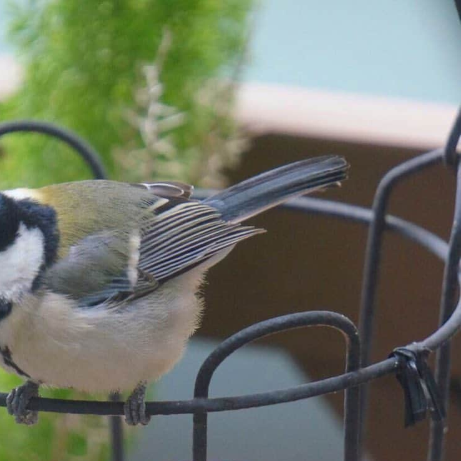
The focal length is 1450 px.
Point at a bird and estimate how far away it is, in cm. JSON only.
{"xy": [98, 273], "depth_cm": 41.5}
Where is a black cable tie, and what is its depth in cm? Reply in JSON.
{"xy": [418, 387], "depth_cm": 35.7}
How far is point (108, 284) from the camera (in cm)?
41.5
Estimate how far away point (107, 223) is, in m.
0.432
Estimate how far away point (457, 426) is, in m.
0.579
